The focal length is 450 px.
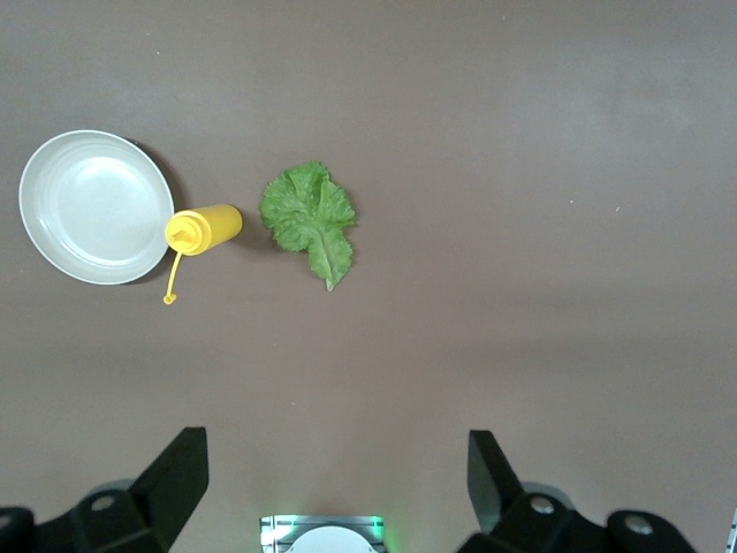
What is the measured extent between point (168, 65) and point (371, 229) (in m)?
0.331

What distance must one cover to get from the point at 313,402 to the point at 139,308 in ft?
0.929

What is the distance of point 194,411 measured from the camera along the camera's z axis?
66.4cm

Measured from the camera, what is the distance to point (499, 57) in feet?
1.837

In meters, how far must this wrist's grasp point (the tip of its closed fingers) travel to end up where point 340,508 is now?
0.622

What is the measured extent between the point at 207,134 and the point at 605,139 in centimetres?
52.1

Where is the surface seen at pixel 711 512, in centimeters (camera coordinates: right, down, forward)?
(54.5, 37.5, 71.0)

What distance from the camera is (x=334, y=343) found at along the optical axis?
64.2cm

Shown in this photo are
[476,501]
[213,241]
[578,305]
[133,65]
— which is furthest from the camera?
[578,305]

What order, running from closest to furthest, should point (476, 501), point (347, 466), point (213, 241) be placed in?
point (476, 501) < point (213, 241) < point (347, 466)

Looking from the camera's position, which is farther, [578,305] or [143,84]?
[578,305]

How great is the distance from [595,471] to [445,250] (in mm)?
430

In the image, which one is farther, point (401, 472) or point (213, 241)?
point (401, 472)

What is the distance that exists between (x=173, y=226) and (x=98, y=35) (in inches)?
11.91

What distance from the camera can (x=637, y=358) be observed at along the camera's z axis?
0.651 m

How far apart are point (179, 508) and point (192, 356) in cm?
55.8

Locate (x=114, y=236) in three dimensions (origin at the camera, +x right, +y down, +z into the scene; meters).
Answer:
(-0.348, -0.056, 0.600)

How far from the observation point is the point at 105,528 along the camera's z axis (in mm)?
97

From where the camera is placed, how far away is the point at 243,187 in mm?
593

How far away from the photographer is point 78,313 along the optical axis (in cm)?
62.8

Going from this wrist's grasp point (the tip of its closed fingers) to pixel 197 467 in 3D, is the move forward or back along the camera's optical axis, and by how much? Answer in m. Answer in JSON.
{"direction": "back", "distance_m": 0.021}

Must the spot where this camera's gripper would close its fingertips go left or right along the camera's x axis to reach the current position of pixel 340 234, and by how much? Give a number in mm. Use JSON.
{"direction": "left", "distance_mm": 30}

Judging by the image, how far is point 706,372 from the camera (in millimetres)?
657

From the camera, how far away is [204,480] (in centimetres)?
14.6

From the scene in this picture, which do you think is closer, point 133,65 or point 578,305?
point 133,65

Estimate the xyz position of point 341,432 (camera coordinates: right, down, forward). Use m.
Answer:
(-0.045, 0.233, 0.673)

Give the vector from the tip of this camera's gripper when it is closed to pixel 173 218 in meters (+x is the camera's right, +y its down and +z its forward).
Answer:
(-0.193, -0.122, 0.293)
